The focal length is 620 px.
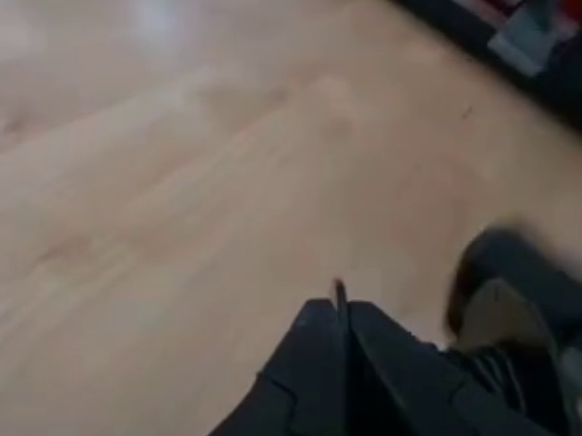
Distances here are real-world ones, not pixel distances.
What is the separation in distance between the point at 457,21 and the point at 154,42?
1.047 feet

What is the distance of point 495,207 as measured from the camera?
379mm

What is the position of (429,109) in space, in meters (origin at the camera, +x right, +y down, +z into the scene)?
(0.098, -0.077, 0.434)

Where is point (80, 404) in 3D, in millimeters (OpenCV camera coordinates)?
(-61, 54, 177)

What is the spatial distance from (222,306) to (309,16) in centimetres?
29.3

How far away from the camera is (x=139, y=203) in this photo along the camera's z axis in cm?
24.3

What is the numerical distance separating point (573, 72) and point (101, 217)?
450mm

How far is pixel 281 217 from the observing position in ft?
0.910

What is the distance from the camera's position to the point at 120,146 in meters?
0.261

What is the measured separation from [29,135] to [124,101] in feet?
0.177

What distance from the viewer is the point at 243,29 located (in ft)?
1.281

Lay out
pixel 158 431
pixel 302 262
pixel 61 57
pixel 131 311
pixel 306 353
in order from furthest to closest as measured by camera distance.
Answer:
pixel 61 57, pixel 302 262, pixel 131 311, pixel 158 431, pixel 306 353

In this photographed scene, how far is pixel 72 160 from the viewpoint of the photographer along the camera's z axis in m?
0.243

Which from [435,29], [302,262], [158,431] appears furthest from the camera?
[435,29]

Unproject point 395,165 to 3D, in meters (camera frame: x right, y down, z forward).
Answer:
(0.060, -0.030, 0.355)

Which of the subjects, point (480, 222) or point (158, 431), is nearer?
point (158, 431)

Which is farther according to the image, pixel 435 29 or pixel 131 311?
pixel 435 29

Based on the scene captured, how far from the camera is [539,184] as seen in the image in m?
0.432

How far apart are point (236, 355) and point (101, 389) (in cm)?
4.8

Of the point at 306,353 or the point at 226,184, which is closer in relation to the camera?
the point at 306,353

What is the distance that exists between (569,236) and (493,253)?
0.287 metres

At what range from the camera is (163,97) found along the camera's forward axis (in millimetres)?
299

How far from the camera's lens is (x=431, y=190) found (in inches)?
14.01
